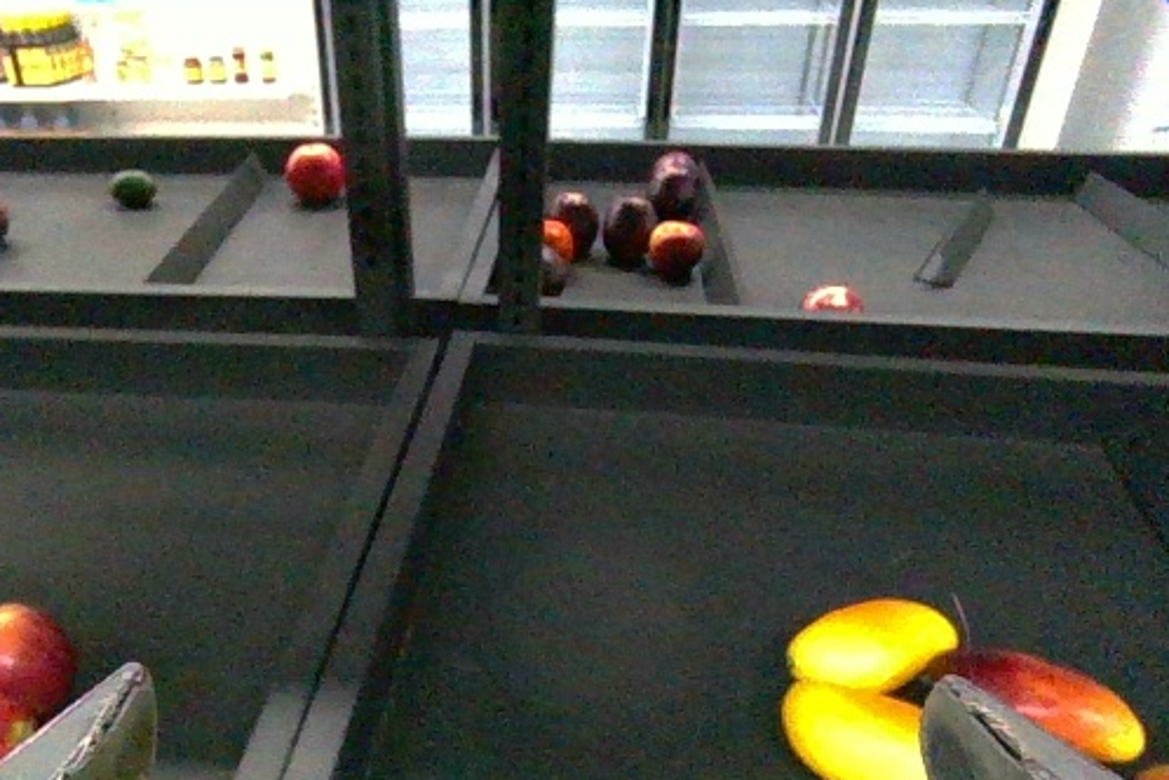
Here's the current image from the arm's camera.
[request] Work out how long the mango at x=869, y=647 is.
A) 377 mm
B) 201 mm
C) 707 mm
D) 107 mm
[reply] D
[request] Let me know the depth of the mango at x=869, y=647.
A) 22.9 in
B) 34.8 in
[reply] A
